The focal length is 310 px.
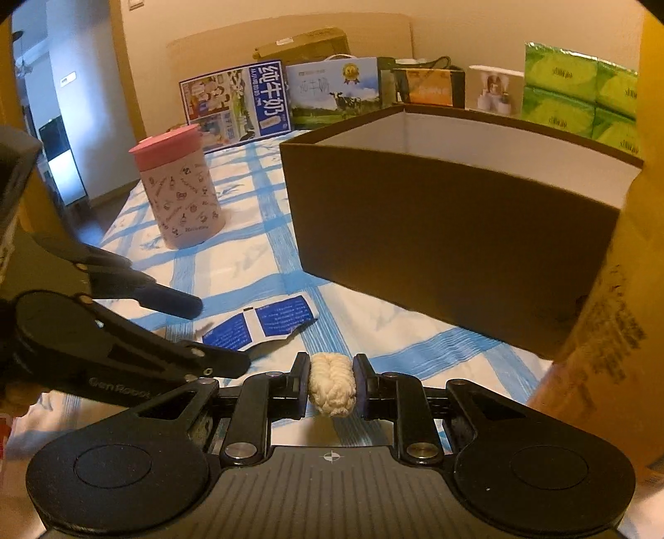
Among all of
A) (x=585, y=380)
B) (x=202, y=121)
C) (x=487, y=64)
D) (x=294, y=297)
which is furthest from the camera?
(x=487, y=64)

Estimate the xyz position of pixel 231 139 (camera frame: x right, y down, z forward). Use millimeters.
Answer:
(-269, -394, 735)

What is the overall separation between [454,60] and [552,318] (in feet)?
5.120

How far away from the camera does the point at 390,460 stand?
59mm

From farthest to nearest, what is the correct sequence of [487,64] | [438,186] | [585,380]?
[487,64] > [438,186] > [585,380]

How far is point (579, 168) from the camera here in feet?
0.857

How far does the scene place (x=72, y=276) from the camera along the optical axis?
12.2cm

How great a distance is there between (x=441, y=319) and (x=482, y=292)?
44 mm

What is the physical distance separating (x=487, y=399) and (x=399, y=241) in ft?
0.431

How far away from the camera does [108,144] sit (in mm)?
1977

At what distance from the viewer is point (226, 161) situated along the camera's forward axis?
24.61 inches

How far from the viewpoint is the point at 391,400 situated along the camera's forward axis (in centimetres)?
9.8

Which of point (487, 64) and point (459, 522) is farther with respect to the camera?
point (487, 64)

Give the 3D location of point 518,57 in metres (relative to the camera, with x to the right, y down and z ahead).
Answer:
(0.735, -0.899, 0.801)

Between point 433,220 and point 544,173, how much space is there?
25.6cm

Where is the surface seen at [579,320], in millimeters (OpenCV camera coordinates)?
(86, 12, 82)

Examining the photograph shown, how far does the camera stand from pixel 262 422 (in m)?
0.073

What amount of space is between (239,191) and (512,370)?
0.442 metres

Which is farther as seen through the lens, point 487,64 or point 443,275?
point 487,64

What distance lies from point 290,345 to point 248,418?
0.463ft

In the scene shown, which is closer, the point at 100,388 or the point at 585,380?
the point at 585,380

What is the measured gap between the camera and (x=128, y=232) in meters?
0.407

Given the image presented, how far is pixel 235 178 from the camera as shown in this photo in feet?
1.697
